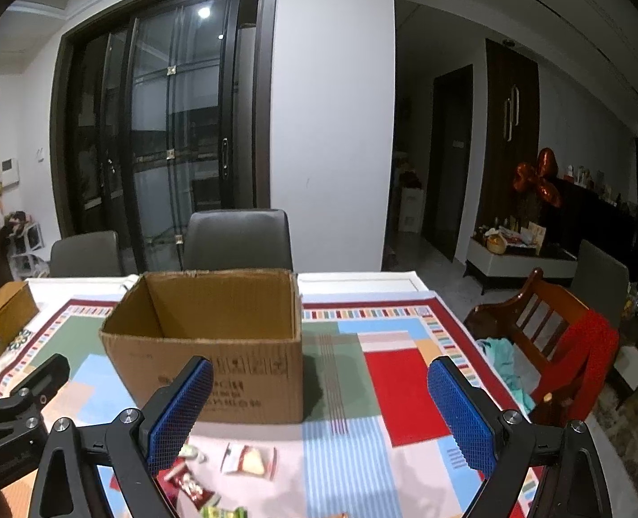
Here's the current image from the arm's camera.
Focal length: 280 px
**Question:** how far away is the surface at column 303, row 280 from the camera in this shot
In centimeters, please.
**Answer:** 67.4 centimeters

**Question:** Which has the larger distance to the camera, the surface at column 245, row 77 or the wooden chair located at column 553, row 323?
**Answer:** the wooden chair located at column 553, row 323

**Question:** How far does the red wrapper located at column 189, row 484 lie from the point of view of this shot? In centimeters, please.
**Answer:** 19.1 centimeters

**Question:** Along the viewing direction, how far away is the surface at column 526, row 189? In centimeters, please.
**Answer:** 191.5 centimeters

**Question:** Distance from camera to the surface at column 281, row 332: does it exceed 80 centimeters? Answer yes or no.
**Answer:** no

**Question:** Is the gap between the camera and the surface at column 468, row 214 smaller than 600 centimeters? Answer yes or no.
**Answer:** yes

